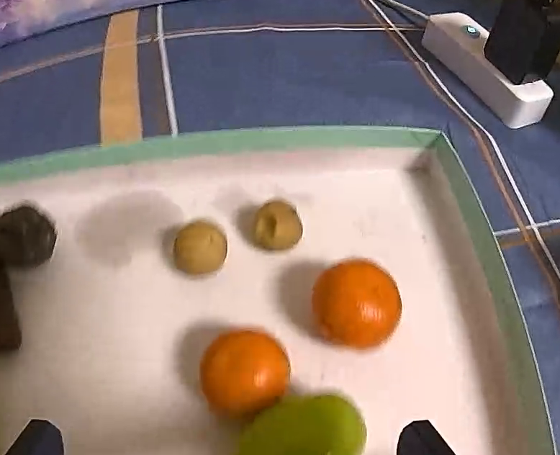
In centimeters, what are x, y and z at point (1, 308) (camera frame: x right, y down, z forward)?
(-12.7, 3.3, 17.0)

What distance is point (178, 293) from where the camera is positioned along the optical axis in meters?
0.20

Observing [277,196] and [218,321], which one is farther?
[277,196]

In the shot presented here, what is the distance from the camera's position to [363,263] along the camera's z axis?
0.592ft

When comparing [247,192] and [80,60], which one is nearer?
[247,192]

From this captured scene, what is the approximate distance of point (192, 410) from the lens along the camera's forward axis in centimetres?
16.8

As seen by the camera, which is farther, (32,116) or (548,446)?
(32,116)

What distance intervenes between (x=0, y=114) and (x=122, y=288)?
0.19 m

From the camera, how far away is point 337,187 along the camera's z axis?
0.24 m

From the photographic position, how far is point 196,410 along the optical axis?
0.17 meters

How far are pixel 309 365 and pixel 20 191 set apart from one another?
0.18m

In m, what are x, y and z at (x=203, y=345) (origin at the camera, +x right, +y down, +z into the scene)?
(-0.033, 0.051, 0.185)

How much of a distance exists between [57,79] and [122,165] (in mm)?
137

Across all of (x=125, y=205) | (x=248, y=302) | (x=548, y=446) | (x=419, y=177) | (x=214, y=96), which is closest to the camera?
(x=548, y=446)

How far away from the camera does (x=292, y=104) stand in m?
0.28

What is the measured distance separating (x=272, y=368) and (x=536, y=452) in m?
0.12

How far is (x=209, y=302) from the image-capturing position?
0.20 meters

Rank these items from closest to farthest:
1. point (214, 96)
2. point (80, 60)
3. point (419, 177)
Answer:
point (419, 177) → point (214, 96) → point (80, 60)

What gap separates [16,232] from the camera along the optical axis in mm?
181

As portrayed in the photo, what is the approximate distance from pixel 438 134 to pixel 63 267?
0.696 ft

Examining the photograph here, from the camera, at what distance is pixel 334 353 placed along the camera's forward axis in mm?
187

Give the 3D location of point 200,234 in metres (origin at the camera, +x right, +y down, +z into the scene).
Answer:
(-0.035, 0.003, 0.195)

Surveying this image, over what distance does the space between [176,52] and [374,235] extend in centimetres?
20.3
